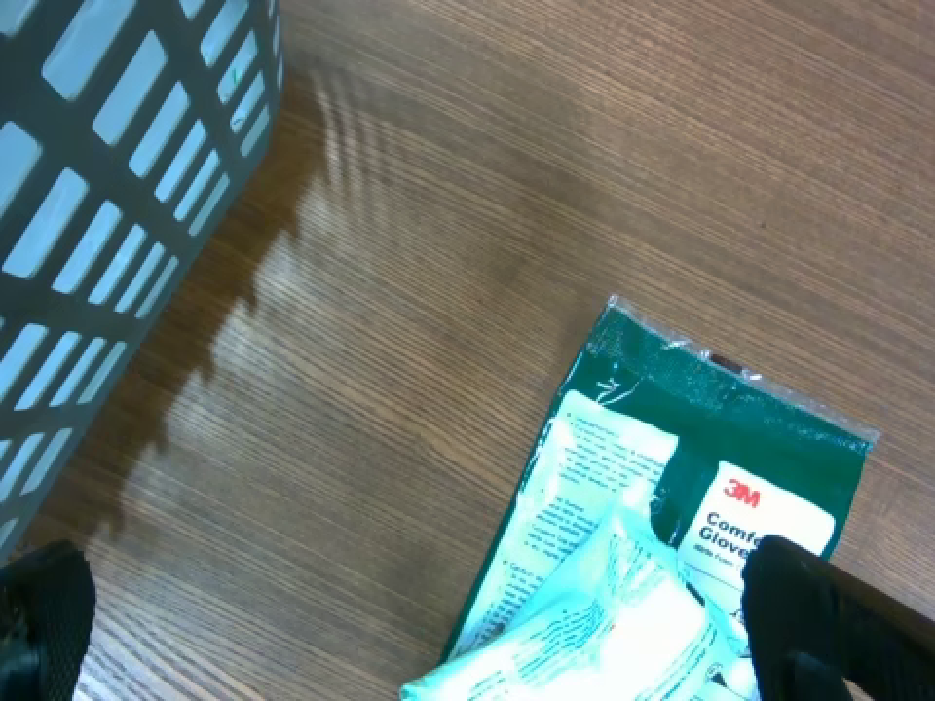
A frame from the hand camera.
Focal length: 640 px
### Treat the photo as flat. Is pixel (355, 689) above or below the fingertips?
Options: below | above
below

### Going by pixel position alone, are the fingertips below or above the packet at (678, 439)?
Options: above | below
below

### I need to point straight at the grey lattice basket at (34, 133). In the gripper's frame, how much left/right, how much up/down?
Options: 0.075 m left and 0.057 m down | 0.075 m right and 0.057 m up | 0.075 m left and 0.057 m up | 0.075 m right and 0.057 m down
0.075 m left and 0.057 m up

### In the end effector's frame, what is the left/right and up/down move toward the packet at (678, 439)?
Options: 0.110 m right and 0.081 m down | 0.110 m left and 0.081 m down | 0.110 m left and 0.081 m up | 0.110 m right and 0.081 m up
0.110 m right and 0.081 m down

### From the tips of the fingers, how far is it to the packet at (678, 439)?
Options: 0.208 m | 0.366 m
0.208 m

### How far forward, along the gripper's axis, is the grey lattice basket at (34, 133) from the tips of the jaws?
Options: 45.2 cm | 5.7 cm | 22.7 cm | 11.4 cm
5.7 cm

